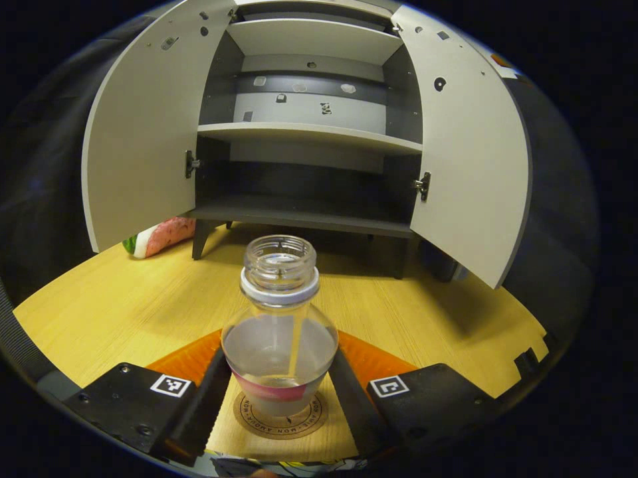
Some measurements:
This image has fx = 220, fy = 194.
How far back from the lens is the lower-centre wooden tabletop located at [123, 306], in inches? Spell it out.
Nine inches
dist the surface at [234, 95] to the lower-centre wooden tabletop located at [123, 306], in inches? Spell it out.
Twenty-eight inches
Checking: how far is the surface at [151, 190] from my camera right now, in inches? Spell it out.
Nine inches
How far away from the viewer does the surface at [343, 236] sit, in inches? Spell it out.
Twenty-five inches
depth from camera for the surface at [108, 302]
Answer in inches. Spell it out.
Nine inches
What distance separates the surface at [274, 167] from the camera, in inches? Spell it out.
Twenty-two inches
